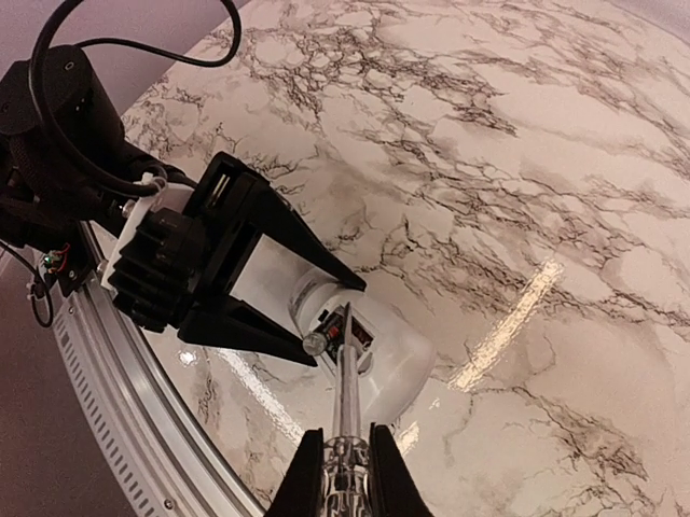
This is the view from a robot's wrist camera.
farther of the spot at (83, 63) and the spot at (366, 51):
the spot at (366, 51)
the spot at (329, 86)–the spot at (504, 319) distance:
31.0cm
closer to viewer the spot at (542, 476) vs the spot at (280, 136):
the spot at (542, 476)
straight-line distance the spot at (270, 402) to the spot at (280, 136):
26.9cm
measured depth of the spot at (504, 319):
25.0cm
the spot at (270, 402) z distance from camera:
27.8cm
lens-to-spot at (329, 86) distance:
39.6cm
